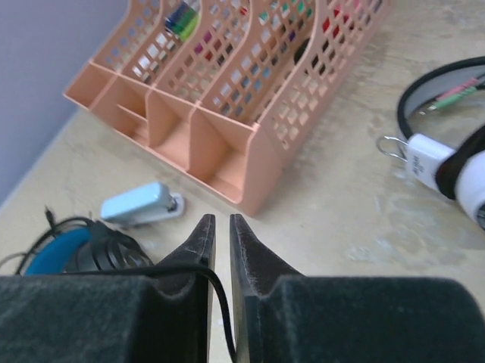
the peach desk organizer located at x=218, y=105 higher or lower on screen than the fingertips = higher
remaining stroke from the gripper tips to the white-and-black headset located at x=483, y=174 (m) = 0.064
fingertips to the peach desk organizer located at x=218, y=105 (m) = 0.246
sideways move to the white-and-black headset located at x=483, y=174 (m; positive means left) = -0.177
